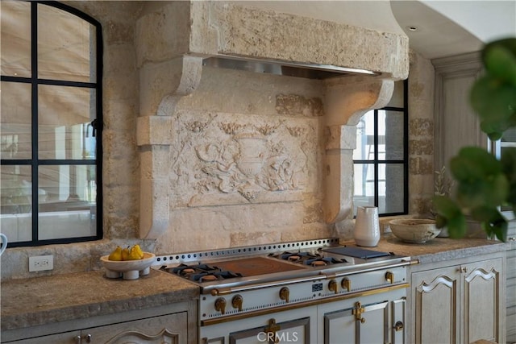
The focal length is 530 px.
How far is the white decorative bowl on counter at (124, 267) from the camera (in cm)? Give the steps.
Edges: (101, 263), (156, 259)
True size ≈ 28.2 cm
Size in pixels = sqrt((156 - 101)^2 + (263 - 259)^2) = 55 px
Distance from the camera = focal length * true size / size in pixels = 530 * 28.2 / 55 = 271.7 cm
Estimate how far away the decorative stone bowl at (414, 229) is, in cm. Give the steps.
Edges: (390, 230), (441, 230)
True size ≈ 37.5 cm
Size in pixels = 441 - 390 = 51 px
Distance from the camera = focal length * true size / size in pixels = 530 * 37.5 / 51 = 389.7 cm
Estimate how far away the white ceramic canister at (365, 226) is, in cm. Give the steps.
Edges: (367, 206), (367, 247)
True size ≈ 28.9 cm
Size in pixels = 247 - 206 = 41 px
Distance from the camera = focal length * true size / size in pixels = 530 * 28.9 / 41 = 373.6 cm
